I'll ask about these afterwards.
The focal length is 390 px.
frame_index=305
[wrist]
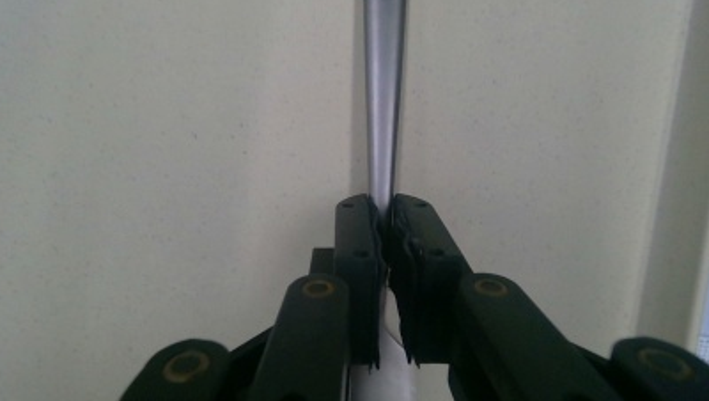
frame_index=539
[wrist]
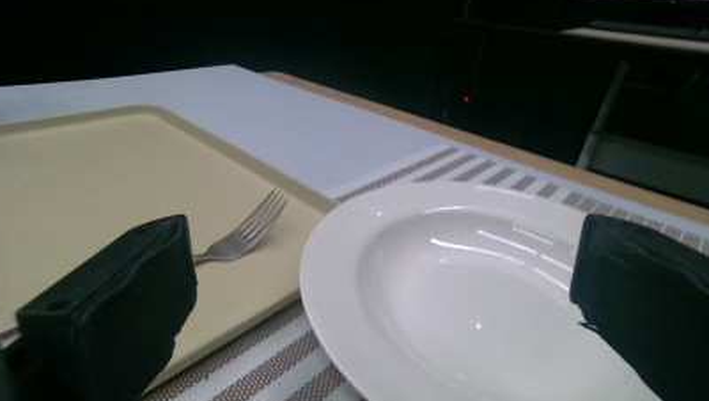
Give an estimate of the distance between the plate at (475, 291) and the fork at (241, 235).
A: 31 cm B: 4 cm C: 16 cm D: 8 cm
C
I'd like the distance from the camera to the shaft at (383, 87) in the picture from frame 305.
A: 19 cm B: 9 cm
B
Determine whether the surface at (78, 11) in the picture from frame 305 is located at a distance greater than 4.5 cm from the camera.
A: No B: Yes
B
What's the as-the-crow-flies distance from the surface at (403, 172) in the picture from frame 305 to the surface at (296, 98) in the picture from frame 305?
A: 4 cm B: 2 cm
A
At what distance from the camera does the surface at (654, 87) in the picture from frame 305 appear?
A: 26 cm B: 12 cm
B
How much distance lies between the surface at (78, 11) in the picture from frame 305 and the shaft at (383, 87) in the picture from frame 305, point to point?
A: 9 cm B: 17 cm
A
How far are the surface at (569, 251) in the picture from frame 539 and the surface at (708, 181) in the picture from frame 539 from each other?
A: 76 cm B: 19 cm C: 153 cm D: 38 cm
C
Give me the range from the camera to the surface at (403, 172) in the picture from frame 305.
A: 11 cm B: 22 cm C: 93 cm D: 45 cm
A
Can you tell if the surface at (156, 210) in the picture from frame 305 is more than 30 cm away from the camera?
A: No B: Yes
A
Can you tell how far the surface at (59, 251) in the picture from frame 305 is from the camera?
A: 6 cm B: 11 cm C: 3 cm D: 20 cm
B
